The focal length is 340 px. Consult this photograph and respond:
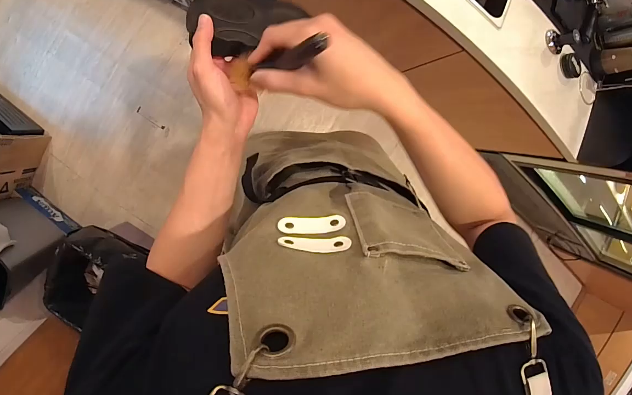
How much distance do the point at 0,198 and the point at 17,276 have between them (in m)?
0.485

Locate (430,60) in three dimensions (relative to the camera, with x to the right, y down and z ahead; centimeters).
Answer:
(28.1, -31.3, 71.9)

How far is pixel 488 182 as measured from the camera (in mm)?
357

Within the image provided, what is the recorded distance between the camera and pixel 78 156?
127.3cm

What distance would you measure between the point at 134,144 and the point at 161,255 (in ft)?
3.833

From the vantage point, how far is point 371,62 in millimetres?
295

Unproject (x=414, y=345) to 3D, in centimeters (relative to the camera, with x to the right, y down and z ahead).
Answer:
(6.5, 9.6, 19.7)

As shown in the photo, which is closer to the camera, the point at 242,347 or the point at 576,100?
the point at 242,347

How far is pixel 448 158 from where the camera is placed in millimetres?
334

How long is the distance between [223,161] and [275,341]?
0.754 ft

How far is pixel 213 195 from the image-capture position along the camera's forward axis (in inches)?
15.02

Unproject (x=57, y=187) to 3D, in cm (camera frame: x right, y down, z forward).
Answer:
(-122.6, -1.0, 127.2)

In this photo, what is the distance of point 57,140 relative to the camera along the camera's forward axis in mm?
1243

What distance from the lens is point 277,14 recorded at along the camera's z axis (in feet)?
1.389

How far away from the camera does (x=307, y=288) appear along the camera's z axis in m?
0.240

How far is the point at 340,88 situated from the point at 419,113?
0.276 ft

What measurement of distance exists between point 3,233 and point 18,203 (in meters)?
0.369

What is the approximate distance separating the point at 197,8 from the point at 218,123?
0.174 metres

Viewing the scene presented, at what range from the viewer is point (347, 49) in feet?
0.944
